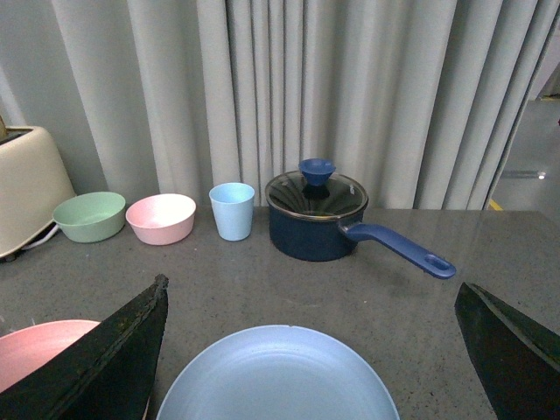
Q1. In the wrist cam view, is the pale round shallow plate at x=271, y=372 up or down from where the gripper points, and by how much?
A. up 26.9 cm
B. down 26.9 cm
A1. B.

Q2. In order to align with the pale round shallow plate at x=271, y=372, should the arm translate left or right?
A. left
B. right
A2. A.

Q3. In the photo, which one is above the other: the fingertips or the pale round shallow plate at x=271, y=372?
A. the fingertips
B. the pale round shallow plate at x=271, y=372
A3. A.

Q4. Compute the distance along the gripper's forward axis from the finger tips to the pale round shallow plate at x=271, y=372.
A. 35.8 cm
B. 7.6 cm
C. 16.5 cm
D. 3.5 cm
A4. C.

